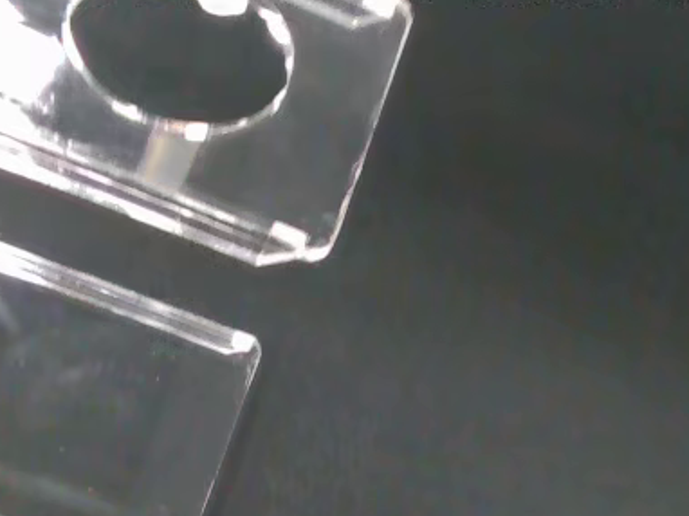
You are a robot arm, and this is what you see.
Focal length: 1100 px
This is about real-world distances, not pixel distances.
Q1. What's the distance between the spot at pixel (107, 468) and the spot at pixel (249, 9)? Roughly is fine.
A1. 7 in

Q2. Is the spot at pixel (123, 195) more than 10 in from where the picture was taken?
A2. no

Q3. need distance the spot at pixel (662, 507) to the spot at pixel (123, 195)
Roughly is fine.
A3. 11 in

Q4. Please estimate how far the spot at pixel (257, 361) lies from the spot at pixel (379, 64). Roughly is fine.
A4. 7 in

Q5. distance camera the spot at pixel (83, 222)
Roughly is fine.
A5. 16 in

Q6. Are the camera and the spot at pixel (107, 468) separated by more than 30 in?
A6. no

